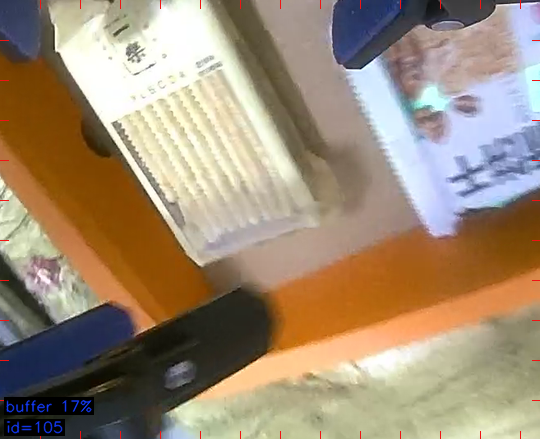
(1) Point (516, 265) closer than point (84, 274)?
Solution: Yes
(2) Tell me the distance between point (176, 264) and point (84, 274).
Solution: 47 millimetres
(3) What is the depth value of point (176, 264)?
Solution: 290 millimetres
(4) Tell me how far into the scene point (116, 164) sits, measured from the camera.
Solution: 274 millimetres
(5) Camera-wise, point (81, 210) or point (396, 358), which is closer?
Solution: Point (81, 210)
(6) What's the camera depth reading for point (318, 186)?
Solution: 247 millimetres
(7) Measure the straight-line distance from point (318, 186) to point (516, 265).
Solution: 85 millimetres
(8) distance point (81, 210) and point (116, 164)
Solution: 31 millimetres
